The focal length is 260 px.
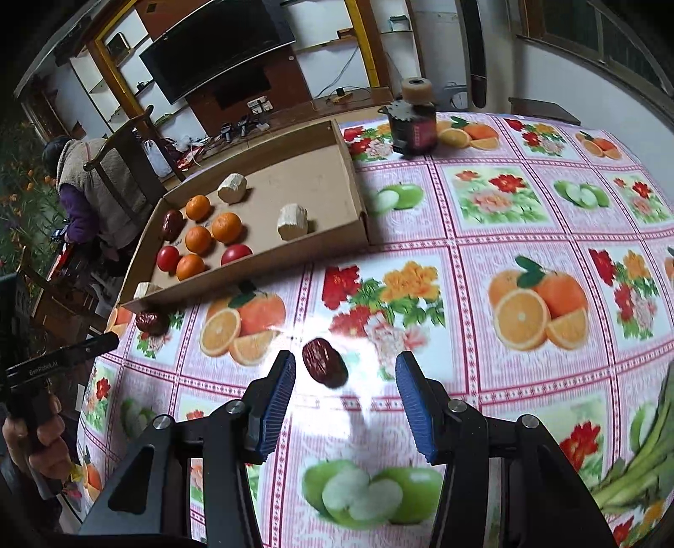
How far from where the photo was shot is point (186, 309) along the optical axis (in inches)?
9.39

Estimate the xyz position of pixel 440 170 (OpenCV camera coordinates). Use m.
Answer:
(0.105, -0.130, 0.247)

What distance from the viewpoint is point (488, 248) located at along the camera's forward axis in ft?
0.603

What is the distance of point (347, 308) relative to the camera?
191 mm

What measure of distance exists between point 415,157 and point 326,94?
6.771 ft

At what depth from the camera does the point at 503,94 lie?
43.69 inches

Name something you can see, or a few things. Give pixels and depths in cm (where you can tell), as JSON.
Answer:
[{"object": "shallow cardboard tray", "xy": [351, 177], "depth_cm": 20.9}, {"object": "dark jar", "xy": [413, 122], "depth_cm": 22.8}, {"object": "person", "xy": [84, 189]}]

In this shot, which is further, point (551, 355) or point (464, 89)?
point (464, 89)

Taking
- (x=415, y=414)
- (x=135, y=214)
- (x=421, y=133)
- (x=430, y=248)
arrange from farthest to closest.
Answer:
1. (x=135, y=214)
2. (x=421, y=133)
3. (x=430, y=248)
4. (x=415, y=414)

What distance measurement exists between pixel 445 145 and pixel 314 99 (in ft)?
6.839

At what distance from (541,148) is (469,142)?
0.349 feet

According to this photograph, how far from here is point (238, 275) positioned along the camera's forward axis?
0.711 ft

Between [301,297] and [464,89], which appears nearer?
[301,297]

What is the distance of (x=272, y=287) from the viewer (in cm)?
22.0

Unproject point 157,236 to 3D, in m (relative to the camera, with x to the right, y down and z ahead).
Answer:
(-0.280, -0.079, 0.310)

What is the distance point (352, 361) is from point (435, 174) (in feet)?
0.681

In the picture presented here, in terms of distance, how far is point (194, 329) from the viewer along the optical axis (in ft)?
0.728

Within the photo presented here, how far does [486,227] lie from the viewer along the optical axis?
0.636 feet
